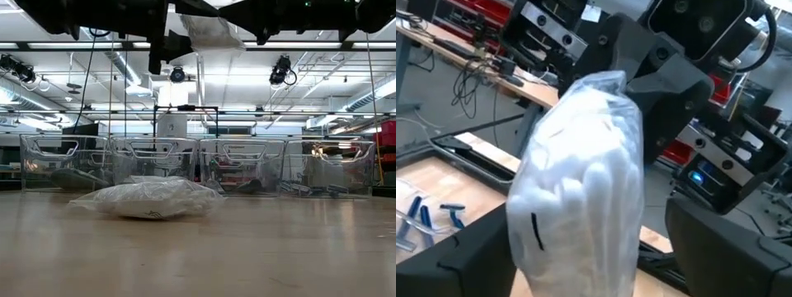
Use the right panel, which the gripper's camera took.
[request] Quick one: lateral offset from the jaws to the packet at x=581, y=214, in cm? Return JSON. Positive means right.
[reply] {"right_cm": -0.7}
